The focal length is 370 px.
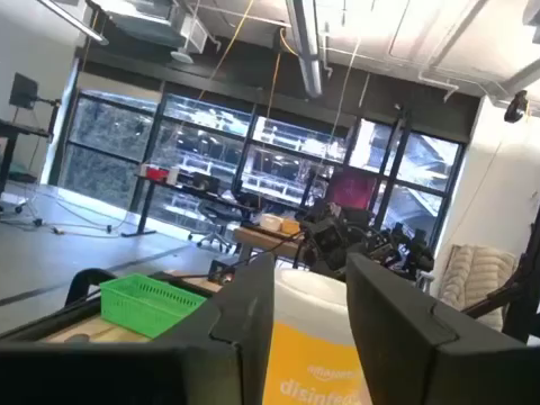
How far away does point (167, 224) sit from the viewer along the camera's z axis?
5.093m

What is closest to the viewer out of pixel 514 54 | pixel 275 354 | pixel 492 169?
pixel 275 354

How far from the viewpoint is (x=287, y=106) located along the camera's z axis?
4.671 meters

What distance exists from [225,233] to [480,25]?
12.047 feet

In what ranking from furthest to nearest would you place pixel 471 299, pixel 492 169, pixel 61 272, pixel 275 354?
pixel 492 169, pixel 61 272, pixel 471 299, pixel 275 354

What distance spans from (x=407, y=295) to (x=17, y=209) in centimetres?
497.6

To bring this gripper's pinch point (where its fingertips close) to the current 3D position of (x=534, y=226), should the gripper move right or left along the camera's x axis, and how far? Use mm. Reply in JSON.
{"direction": "right", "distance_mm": 487}

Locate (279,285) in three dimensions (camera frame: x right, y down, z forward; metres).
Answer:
(0.008, 0.066, 0.290)

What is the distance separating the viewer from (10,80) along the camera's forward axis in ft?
13.880

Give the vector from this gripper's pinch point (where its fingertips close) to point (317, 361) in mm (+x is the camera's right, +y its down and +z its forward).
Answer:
(23, 101, 165)

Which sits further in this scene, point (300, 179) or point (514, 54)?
point (300, 179)

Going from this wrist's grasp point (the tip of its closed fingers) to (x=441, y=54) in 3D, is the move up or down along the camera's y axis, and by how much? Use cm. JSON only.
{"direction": "up", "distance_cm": 152.2}

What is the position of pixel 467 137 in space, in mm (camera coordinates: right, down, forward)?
(2390, -783, 4309)

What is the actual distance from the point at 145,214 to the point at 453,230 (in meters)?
3.949

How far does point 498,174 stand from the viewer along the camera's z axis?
4160mm

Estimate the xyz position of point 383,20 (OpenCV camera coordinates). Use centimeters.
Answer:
(111.7, -179.2, 355.1)

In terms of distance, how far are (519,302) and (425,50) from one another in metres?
3.822

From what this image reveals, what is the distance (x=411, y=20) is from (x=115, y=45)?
3900 mm

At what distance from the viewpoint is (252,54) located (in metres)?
4.775

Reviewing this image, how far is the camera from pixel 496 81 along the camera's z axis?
3976 mm

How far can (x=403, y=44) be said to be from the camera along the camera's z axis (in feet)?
12.557

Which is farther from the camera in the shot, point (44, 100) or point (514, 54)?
point (44, 100)

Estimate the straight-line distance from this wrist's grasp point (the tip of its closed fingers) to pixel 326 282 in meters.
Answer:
0.249

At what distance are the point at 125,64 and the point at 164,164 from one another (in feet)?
4.990

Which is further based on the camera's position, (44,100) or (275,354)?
(44,100)

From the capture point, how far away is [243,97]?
187.97 inches

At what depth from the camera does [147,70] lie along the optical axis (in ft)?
16.486
